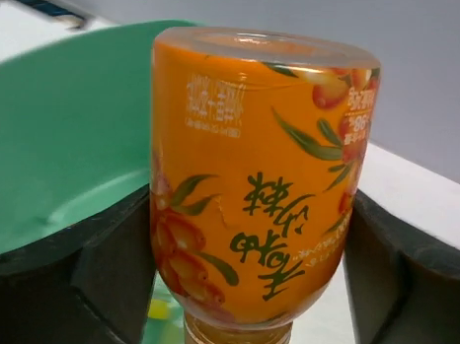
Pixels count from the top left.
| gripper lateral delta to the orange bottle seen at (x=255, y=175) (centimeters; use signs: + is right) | +0.3 |
